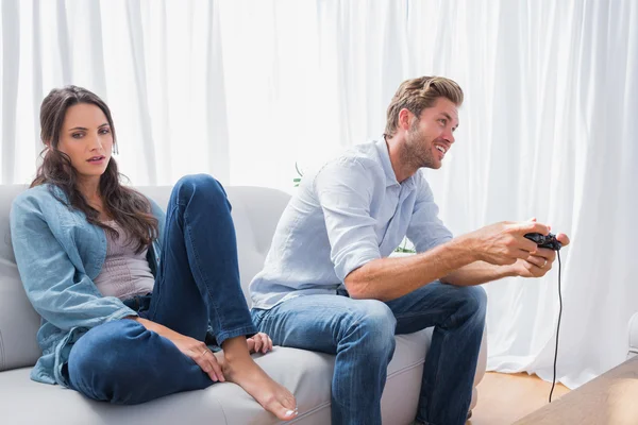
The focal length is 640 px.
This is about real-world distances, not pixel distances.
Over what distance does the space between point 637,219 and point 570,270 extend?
334mm

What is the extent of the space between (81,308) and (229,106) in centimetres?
184

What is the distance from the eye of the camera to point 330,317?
1549 millimetres

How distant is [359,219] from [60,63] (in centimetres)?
126

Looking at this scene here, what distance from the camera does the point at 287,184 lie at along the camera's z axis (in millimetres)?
3461

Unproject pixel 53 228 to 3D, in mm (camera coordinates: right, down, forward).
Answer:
(-628, 39, 1511)

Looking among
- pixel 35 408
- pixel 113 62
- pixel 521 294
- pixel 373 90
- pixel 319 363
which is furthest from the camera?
pixel 373 90

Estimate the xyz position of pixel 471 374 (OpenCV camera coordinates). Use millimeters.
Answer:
(439, 467, 1837)

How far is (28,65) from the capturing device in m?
2.16

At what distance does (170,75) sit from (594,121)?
178 cm

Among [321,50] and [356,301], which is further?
[321,50]

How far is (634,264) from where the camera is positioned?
260cm

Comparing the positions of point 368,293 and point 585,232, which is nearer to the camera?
point 368,293

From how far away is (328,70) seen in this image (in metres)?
3.55

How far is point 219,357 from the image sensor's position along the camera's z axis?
1510 mm

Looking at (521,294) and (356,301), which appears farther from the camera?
(521,294)

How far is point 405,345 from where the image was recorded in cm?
178

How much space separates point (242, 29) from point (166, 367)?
2.19 m

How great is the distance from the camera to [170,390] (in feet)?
4.20

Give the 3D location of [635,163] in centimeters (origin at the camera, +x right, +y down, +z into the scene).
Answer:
(129, -20, 260)

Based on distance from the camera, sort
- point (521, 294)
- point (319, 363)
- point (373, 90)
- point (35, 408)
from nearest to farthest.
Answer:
1. point (35, 408)
2. point (319, 363)
3. point (521, 294)
4. point (373, 90)

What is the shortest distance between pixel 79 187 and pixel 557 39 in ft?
6.99

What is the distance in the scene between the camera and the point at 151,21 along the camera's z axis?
8.53ft
